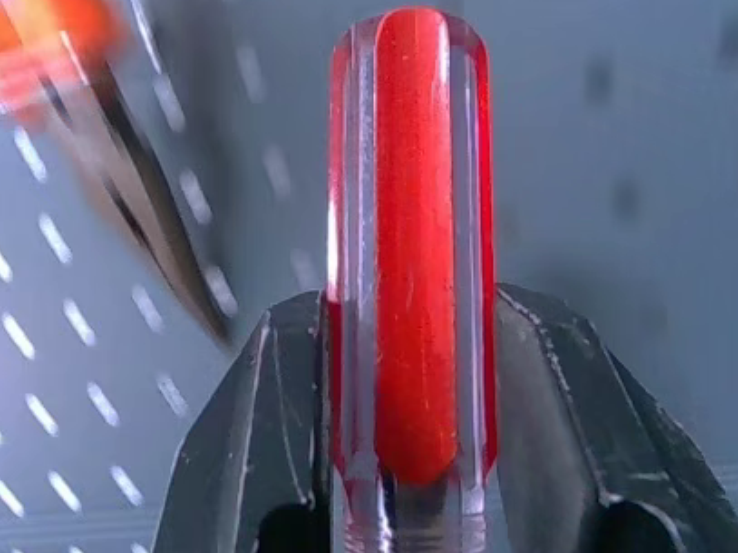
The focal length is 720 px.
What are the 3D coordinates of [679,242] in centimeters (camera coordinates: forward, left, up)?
(14.4, -6.2, 0.7)

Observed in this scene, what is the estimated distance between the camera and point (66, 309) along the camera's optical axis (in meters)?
0.194

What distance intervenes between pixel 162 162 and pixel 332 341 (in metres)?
0.103

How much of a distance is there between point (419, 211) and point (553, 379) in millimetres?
29

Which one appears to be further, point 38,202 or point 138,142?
point 38,202

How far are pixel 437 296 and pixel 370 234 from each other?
1.2 centimetres

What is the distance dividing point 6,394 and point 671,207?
187 mm

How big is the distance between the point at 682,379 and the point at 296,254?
0.293ft

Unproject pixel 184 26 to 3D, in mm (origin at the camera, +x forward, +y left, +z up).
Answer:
(169, 45, 61)

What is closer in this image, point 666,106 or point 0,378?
point 666,106

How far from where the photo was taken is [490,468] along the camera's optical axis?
92 millimetres

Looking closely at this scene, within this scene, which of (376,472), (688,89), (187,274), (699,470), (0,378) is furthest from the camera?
(0,378)

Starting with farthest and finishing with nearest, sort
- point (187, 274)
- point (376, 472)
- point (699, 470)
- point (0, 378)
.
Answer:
1. point (0, 378)
2. point (187, 274)
3. point (376, 472)
4. point (699, 470)

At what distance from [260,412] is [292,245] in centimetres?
10.1

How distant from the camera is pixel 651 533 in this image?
2.47 inches

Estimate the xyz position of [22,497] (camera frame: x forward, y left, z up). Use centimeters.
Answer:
(21.9, 10.7, -6.9)

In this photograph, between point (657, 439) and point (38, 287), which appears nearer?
point (657, 439)

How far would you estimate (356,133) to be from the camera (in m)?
0.100

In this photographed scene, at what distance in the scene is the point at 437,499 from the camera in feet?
0.289

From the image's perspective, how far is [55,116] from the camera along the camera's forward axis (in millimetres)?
149

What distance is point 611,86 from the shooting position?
142mm

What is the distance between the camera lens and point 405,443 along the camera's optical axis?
88 mm

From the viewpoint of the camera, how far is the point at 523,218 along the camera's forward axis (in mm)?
154
